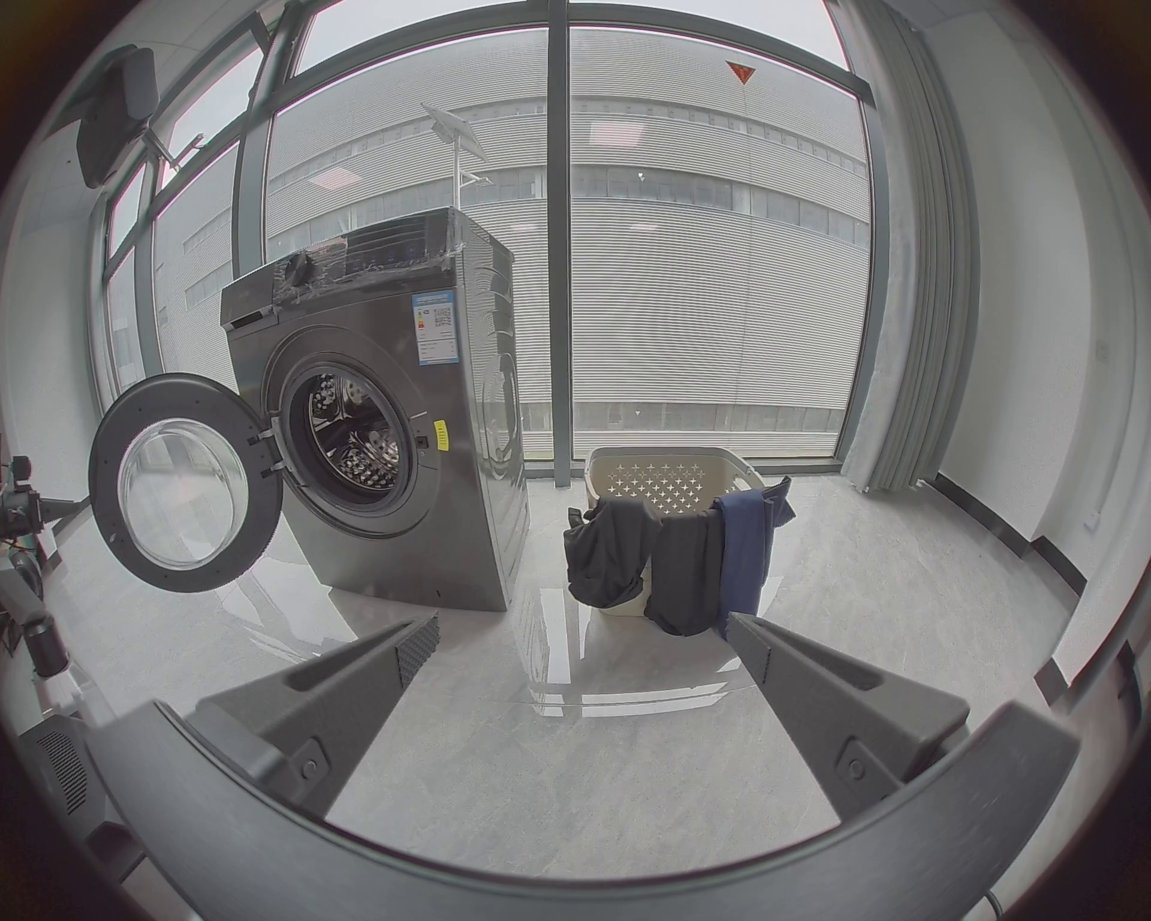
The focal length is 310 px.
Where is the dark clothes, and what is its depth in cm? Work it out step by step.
Pixel: (647, 551)
Edges: (563, 536), (647, 562)
Size in pixels = √((647 - 563)² + (562 - 536)²) = 88 px
Real size ≈ 16.3 cm
Depth = focal length · real size / size in pixels = 310 · 16.3 / 88 = 57.4 cm
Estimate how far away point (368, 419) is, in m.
0.813
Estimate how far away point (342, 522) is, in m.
0.609
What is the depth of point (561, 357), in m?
1.057
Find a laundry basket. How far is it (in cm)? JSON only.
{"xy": [671, 480], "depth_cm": 80.0}
